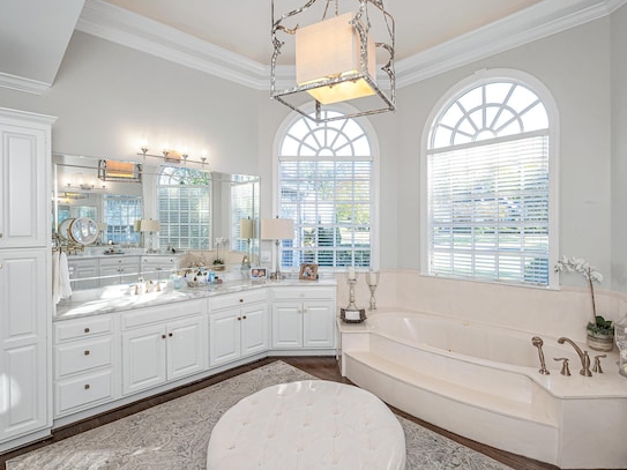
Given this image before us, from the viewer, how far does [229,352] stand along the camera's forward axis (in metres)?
3.61

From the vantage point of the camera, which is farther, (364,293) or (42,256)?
(364,293)

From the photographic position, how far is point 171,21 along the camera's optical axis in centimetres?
336

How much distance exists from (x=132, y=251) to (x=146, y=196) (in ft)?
1.79

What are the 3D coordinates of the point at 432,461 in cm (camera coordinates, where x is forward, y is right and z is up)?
(222, 76, -145)

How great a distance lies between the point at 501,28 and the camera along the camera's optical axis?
10.9ft

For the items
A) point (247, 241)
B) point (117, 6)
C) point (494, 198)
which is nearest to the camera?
point (117, 6)

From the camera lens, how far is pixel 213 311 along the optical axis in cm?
348

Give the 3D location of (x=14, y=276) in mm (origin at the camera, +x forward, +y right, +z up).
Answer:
(2432, -2022, -282)

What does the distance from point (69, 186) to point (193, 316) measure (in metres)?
1.53

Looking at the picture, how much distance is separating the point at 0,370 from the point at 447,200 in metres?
4.16

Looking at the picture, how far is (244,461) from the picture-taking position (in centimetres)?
157

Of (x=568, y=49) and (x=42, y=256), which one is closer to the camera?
(x=42, y=256)

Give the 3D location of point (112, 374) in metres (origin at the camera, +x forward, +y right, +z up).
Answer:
(2.85, -1.60, -1.12)

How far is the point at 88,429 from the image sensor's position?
2.65 metres

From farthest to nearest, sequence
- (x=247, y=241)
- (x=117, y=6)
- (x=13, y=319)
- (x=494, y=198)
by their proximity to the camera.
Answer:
(x=247, y=241) → (x=494, y=198) → (x=117, y=6) → (x=13, y=319)

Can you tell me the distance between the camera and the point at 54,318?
261 cm

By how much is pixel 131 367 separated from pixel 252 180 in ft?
7.78

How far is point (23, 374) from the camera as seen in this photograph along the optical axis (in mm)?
2439

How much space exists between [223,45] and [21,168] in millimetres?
2337

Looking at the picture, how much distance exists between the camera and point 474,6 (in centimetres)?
316

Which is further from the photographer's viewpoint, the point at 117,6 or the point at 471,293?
the point at 471,293

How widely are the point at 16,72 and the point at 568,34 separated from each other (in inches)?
180
